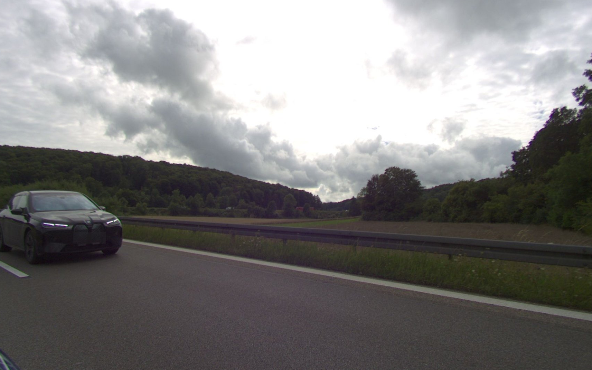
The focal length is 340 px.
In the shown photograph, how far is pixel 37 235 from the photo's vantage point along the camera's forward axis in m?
9.15

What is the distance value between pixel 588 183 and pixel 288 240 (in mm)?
45634

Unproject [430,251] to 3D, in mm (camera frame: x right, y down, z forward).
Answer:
(2420, 1182, 6383)

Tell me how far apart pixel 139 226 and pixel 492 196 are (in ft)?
226

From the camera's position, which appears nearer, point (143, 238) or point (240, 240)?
point (240, 240)

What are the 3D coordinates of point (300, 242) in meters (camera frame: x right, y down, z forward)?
(0.09, 1.37, 8.50)

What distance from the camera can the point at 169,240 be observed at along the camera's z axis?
1081cm

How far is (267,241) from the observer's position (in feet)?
30.1

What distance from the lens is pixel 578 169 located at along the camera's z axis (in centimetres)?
3968

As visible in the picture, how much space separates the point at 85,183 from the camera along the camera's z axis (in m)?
28.7

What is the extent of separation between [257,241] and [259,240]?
0.15 m

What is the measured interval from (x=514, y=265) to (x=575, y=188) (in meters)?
43.4

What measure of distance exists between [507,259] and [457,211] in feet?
254

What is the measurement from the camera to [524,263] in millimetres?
5589

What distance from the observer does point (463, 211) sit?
253 ft

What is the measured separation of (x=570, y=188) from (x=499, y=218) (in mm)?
22661

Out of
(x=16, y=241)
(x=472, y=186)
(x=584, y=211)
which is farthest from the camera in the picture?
(x=472, y=186)

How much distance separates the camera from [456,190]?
3197 inches

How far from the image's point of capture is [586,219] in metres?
35.6

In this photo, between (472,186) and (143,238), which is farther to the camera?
(472,186)

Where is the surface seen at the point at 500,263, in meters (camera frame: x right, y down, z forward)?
(3.40, 1.27, 5.92)

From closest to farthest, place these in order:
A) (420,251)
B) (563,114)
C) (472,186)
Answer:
(420,251) < (563,114) < (472,186)

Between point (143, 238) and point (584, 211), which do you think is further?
point (584, 211)
